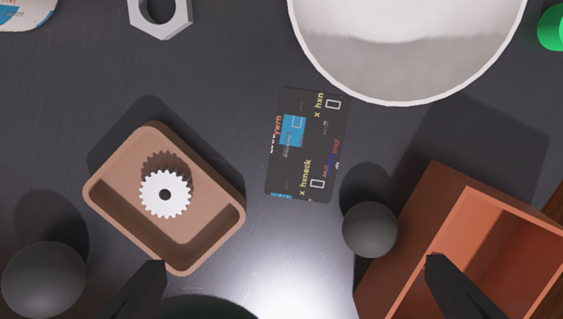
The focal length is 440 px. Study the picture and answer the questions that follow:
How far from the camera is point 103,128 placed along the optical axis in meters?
0.330

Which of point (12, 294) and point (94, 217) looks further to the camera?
point (94, 217)

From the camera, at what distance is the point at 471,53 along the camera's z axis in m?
0.293

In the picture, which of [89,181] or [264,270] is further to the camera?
[264,270]

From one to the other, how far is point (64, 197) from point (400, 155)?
0.266 meters

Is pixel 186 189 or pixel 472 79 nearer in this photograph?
pixel 472 79

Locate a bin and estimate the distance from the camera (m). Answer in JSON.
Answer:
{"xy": [471, 242], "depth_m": 0.359}

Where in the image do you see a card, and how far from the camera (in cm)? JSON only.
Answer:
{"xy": [307, 145], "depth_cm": 33.6}

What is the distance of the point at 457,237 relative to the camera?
35.8cm

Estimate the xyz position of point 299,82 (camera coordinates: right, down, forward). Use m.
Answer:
(0.014, -0.057, 0.324)

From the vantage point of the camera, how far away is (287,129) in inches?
13.10

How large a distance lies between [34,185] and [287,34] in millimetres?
227

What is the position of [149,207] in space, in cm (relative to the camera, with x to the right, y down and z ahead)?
(-10.0, 3.7, 33.1)

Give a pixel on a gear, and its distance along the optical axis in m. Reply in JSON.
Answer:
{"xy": [160, 197], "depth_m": 0.330}

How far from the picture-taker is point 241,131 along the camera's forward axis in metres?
0.333

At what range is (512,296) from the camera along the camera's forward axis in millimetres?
328

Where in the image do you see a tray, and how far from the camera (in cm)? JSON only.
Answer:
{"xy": [162, 233], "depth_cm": 35.2}

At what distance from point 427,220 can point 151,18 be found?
0.794 feet

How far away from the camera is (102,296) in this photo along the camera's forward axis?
0.369 m

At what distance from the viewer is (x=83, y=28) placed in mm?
310

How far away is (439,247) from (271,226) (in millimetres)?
140

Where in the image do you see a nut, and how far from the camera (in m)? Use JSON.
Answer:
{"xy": [151, 26], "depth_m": 0.291}

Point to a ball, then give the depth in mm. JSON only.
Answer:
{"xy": [370, 229], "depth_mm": 313}
